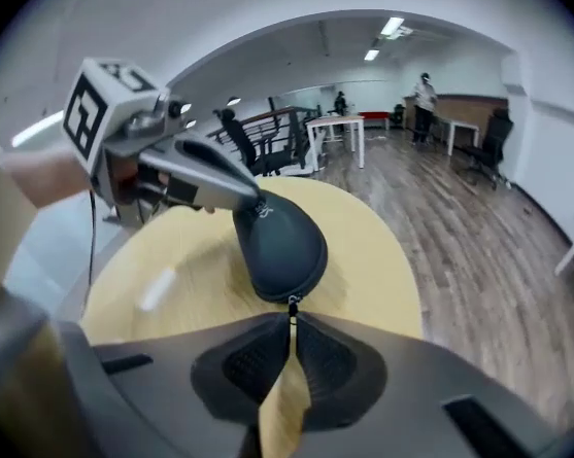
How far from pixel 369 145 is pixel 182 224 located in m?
4.12

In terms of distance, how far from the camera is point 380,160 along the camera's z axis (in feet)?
7.69

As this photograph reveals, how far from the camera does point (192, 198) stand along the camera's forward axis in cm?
11.1

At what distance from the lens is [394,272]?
0.423ft

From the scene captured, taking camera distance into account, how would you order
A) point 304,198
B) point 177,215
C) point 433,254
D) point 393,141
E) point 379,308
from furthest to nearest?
point 393,141
point 433,254
point 177,215
point 304,198
point 379,308

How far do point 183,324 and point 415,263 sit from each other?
1.19m

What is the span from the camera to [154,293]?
0.17 m

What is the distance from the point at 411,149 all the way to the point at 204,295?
4.15 meters

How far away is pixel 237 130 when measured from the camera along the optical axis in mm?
1568

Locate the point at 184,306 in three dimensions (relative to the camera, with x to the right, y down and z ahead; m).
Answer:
(-0.114, 0.085, 0.144)

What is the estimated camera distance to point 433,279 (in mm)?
712

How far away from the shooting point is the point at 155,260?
0.732 ft

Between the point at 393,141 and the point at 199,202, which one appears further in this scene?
the point at 393,141

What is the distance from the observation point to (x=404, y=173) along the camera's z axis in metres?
1.82

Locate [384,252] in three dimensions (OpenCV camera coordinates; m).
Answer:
(0.104, 0.025, 0.148)

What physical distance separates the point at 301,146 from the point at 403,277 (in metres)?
2.35

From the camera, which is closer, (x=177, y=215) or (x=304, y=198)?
(x=304, y=198)
